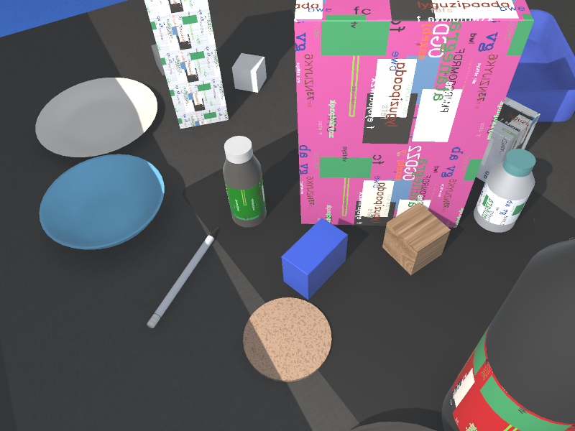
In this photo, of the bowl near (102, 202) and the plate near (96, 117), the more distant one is the plate.
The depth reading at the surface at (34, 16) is 2345mm.
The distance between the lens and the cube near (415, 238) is 539mm.
